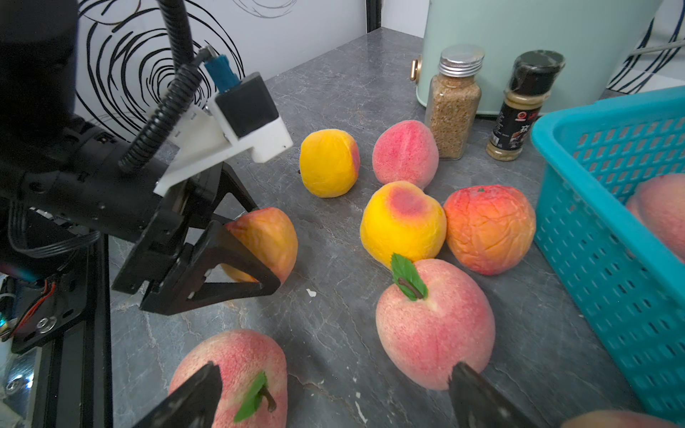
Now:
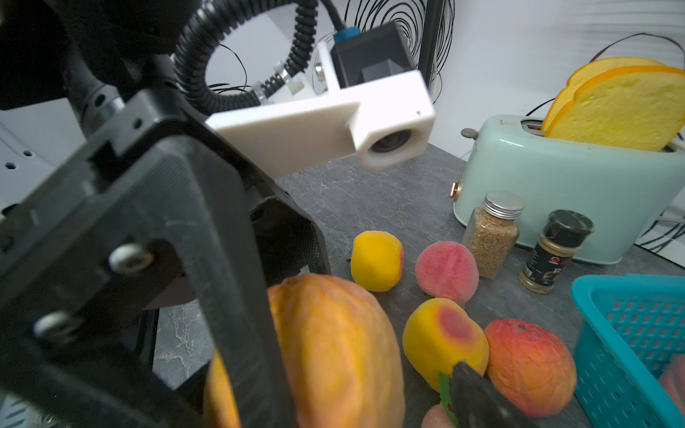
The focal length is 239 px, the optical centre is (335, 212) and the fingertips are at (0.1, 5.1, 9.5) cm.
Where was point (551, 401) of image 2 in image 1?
[509, 253]
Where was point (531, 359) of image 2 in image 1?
[488, 217]
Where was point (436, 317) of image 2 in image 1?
[387, 200]
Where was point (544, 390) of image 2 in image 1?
[502, 244]
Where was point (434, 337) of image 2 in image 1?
[386, 221]
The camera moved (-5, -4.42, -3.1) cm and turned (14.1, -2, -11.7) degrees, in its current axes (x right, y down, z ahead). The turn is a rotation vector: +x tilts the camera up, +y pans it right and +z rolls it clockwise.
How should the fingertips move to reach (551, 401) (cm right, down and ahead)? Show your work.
Match in image 1: (509, 253)
Lens distortion: small, but non-square pixels can throw off triangulation
Depth by eye ≈ 20.0 cm
Right of the camera ≈ 18.1 cm
Down from the camera ≈ 14.7 cm
Offset = (right, down, depth) - fingertips = (18.1, 14.7, 20.0) - (0.1, 5.1, 9.5) = (18.0, 9.6, 10.5) cm
Would closing now pinch that exact spot? no
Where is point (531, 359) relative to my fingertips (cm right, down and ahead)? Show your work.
Match in image 1: (488, 217)
Lens distortion: small, but non-square pixels can throw off triangulation
Depth by eye ≈ 20.6 cm
Right of the camera ≈ 16.9 cm
Down from the camera ≈ 11.8 cm
Offset = (right, down, depth) - fingertips = (16.9, 11.8, 20.6) - (0.1, 5.1, 9.5) = (16.8, 6.7, 11.1) cm
Would closing now pinch that exact spot? no
